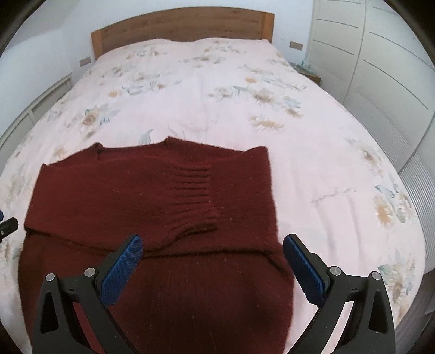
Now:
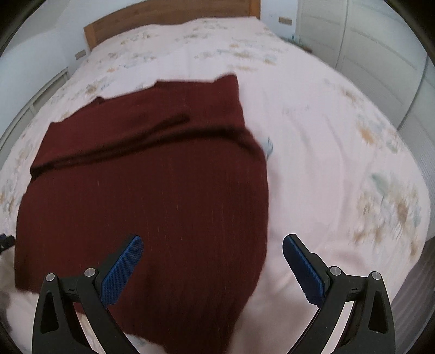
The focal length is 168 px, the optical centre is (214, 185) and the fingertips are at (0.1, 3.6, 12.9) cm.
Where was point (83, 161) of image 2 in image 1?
[82, 249]
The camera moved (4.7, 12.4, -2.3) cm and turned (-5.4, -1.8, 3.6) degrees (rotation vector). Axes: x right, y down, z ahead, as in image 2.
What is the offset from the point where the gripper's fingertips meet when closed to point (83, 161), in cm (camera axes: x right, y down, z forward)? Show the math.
Same point in image 1: (82, 249)
Lens distortion: too large to triangulate
Estimated depth ~ 20.0 cm
Right of the camera ~ -20.4 cm
Down from the camera ~ -3.8 cm
Offset = (right, down, depth) - fingertips = (-20.4, -3.8, 20.0) - (0.1, 3.6, 12.9) = (-20.5, -7.4, 7.1) cm
Between the fingers? no
